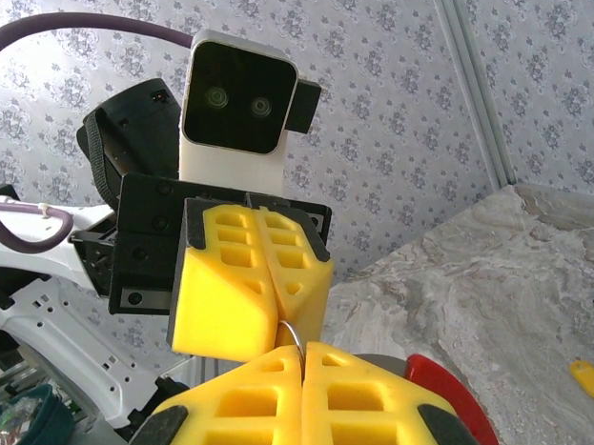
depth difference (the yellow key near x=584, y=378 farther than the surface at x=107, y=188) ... 0.140 meters
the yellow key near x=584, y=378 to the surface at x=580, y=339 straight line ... 0.059 meters
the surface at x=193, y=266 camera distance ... 0.109 meters
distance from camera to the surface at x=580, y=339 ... 0.425 meters
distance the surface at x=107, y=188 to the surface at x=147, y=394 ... 0.317 meters
